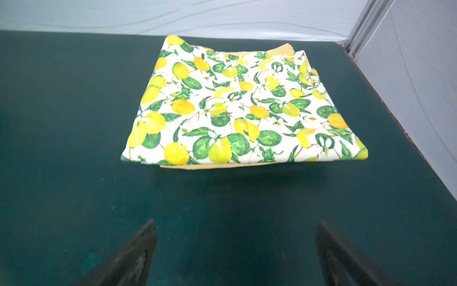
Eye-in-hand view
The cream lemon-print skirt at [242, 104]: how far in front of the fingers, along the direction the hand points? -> 13.1cm.
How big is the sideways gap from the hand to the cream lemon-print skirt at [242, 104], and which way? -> Right by 1.3cm.
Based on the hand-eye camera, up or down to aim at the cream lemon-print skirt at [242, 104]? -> Up.
